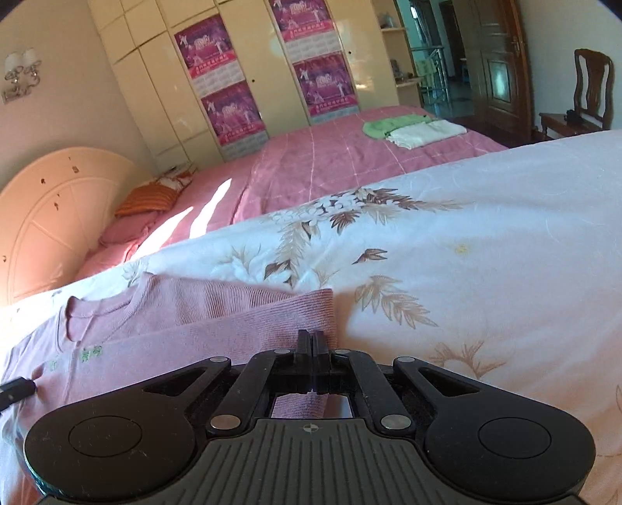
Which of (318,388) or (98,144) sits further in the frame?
(98,144)

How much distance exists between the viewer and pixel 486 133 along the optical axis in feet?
7.245

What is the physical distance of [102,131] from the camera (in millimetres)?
1505

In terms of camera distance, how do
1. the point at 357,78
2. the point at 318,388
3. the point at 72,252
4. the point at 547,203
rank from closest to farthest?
1. the point at 318,388
2. the point at 547,203
3. the point at 72,252
4. the point at 357,78

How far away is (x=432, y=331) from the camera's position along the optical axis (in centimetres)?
14.3

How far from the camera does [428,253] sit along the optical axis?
183 millimetres

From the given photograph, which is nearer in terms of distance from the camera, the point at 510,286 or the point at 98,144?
the point at 510,286

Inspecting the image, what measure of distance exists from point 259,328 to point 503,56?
309.4 centimetres

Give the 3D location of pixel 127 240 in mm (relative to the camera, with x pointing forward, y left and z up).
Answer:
(1299, 962, 153)

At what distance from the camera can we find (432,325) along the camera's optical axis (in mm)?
146

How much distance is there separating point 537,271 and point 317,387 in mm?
150

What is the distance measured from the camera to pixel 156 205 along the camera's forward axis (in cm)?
145.0

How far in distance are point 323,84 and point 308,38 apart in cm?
40.6

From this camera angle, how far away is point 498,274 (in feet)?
0.495

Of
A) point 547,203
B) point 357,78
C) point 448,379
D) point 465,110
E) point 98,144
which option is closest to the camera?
point 448,379

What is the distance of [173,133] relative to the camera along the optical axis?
79.97 inches

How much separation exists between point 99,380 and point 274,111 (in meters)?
2.276

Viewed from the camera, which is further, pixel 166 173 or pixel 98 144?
pixel 166 173

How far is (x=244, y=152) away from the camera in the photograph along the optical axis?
87.08 inches

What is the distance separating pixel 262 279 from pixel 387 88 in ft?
7.681

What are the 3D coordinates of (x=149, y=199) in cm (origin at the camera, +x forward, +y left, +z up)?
(146.5, 93.8, 41.1)

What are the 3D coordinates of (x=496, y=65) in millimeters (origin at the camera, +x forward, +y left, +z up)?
(1853, -1793, 1984)

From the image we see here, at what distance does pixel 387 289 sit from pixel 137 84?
260.2cm
